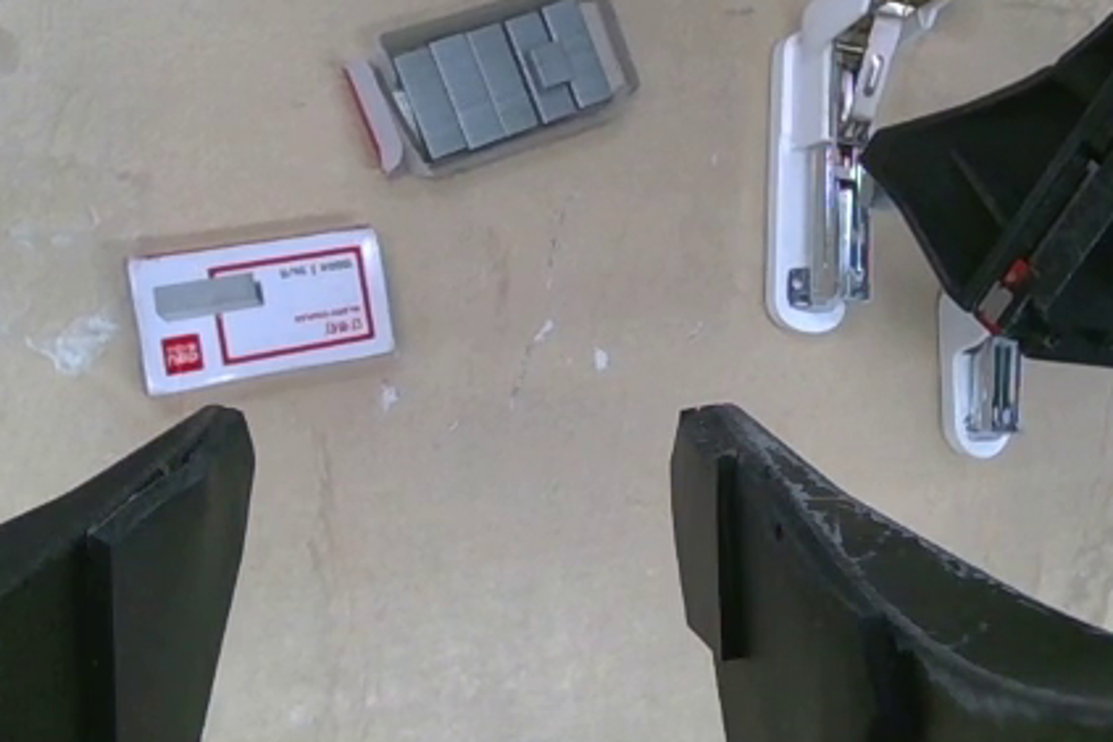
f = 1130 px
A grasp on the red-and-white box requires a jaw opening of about 1.4 inches.
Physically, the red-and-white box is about 2.6 inches in length.
